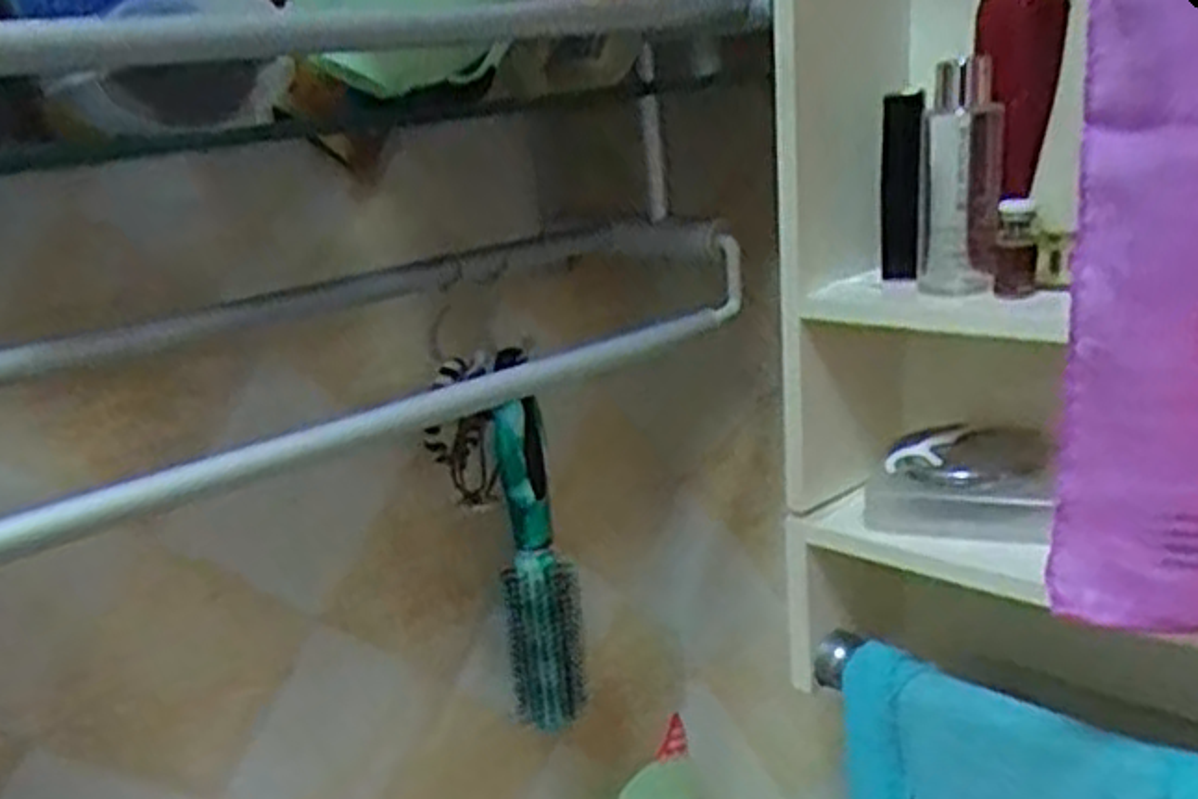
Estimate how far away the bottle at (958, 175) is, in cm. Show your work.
Opposite edges: (969, 55), (957, 296)
Physical size ≈ 10.3 cm
Size in the image = √((969 − 957)² + (296 − 55)²) = 241 px
Focal length ≈ 1080 px
Distance = focal length × physical size ÷ size in the image = 1080 × 10.3 ÷ 241 = 46.2 cm
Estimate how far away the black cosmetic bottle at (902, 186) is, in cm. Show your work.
Opposite edges: (903, 92), (897, 281)
Physical size ≈ 8.5 cm
Size in the image = √((903 − 897)² + (281 − 92)²) = 189 px
Distance = focal length × physical size ÷ size in the image = 1080 × 8.5 ÷ 189 = 48.6 cm
